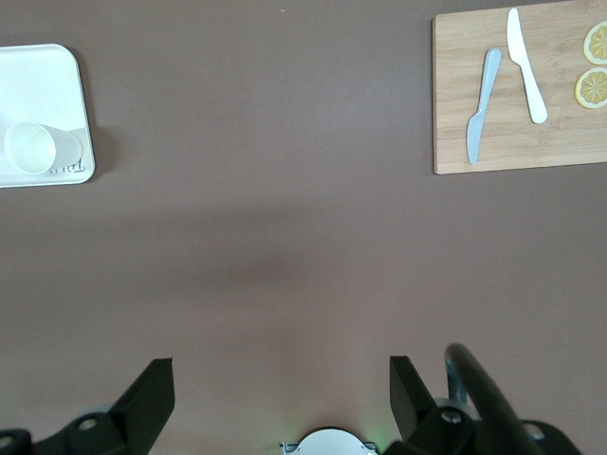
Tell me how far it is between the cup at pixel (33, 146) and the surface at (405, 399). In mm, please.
671 millimetres.

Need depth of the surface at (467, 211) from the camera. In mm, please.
611 millimetres.

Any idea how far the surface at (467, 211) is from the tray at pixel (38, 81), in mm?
735 millimetres.

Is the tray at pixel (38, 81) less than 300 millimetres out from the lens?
No.

